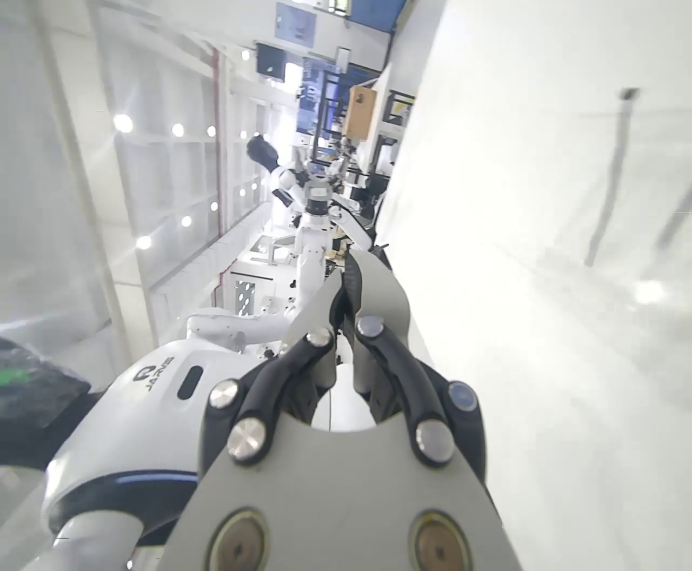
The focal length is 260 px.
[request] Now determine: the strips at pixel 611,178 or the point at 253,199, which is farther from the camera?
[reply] I'd go with the point at 253,199.
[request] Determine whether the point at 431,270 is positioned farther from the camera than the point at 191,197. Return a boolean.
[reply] False
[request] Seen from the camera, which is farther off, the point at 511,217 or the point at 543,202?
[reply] The point at 511,217 is deeper.
